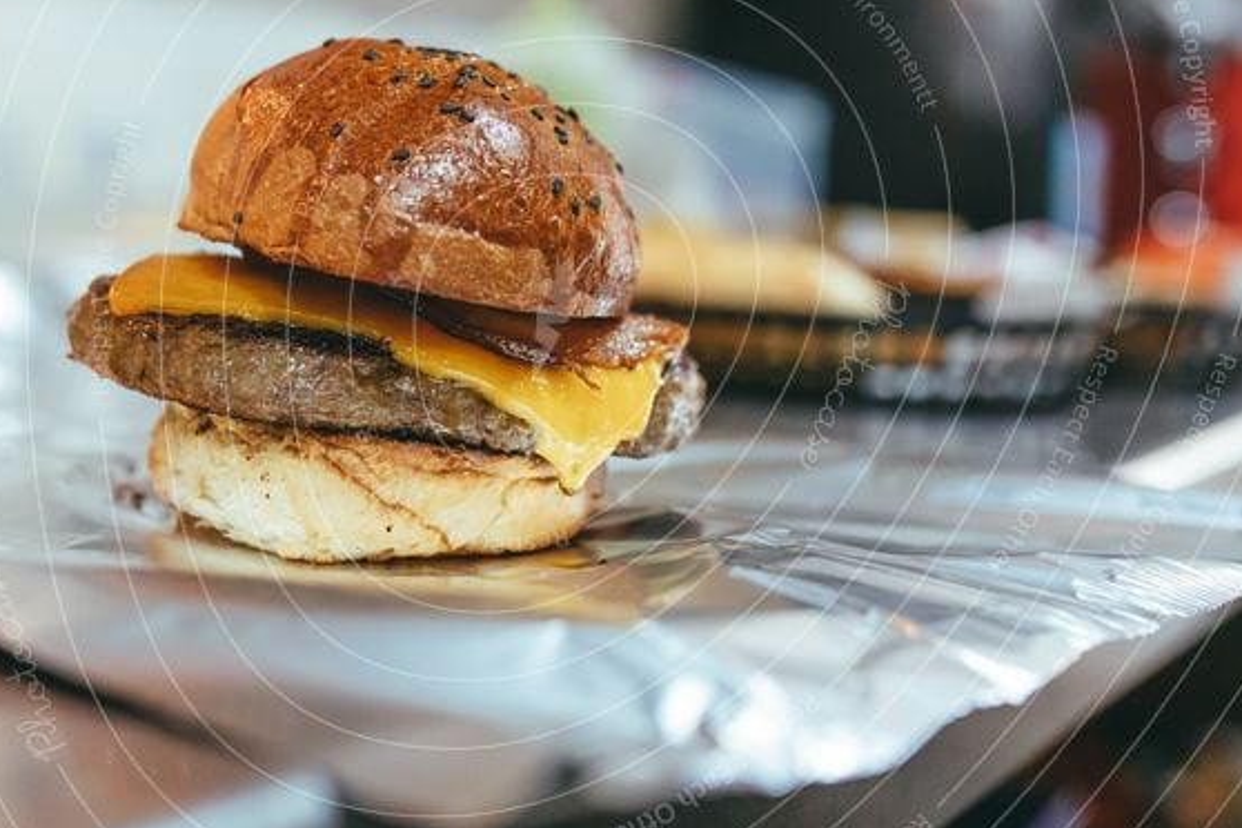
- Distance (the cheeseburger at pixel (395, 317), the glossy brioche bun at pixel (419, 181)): 29 mm
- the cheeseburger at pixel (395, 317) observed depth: 405 mm
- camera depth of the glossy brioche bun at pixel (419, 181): 395 mm
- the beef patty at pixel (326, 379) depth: 402 mm
